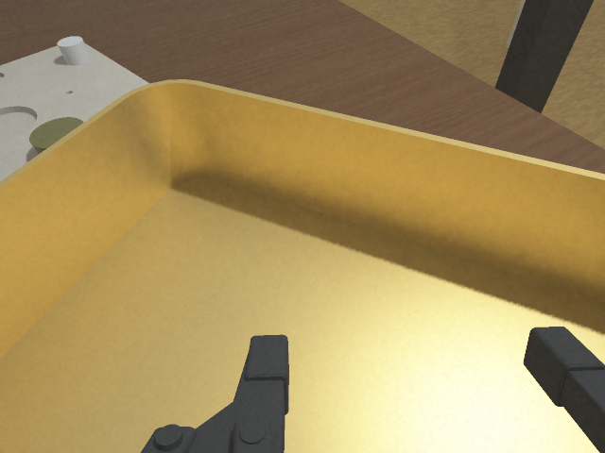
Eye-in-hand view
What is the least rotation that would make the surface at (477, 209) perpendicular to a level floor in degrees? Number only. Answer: 0
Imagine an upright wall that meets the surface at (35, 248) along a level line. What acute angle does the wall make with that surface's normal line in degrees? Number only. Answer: 90
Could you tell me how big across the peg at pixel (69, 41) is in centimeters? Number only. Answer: 2.1
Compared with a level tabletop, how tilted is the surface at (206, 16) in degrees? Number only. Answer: 0
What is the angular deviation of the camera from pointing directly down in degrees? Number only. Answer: 42
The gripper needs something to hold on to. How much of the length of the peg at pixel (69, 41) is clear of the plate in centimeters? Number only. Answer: 1.7
